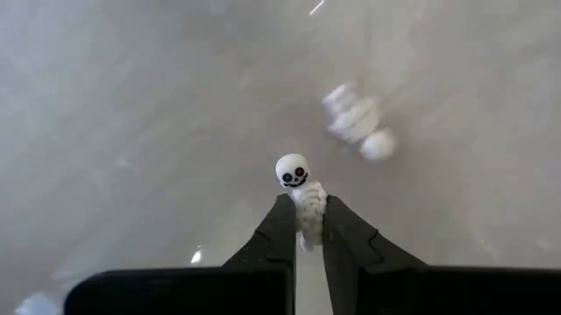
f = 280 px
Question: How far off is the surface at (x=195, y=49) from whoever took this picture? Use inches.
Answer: The depth is 4.6 in.

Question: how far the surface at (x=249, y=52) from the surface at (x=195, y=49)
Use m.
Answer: Close to 0.022 m.

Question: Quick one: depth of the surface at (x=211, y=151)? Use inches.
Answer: I'd estimate 4.9 in.

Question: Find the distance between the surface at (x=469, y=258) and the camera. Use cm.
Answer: The depth is 13.5 cm.

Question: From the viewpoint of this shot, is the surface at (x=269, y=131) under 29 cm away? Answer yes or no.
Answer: yes

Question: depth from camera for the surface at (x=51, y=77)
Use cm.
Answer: That's 11.9 cm.

